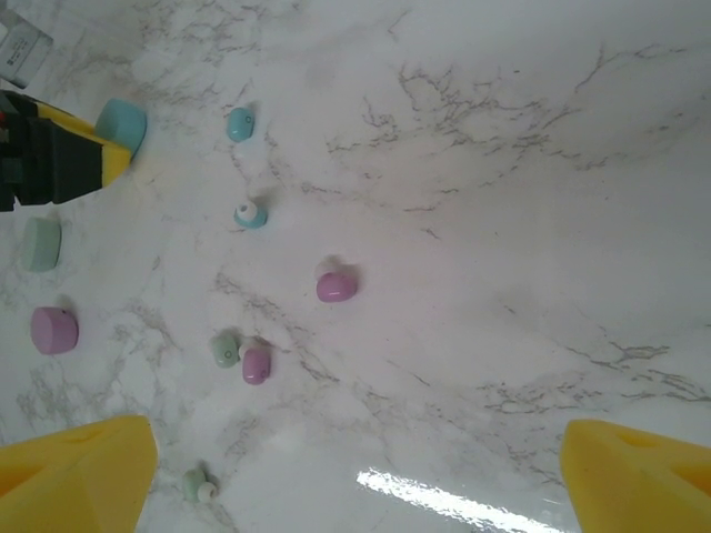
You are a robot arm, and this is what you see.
1. Depth reading at the spot at pixel (521,96)?
A) 12 cm
B) 19 cm
B
2. Depth reading at the mint green bud at pixel (227,351)?
A) 3 cm
B) 6 cm
C) 28 cm
D) 13 cm
C
3. Depth reading at the green case at pixel (41,243)?
A) 208 cm
B) 445 cm
C) 46 cm
D) 97 cm
C
4. Depth reading at the spot at pixel (250,222)?
A) 51 cm
B) 27 cm
B
5. Depth reading at the spot at pixel (508,218)?
A) 11 cm
B) 34 cm
C) 60 cm
D) 19 cm
D
6. Depth reading at the spot at pixel (502,117)?
A) 19 cm
B) 36 cm
A
7. How far would I have to move to get from the mint green bud at pixel (227,351) to the green case at pixel (41,243) in a straight line?
A) 32 cm
B) 53 cm
A
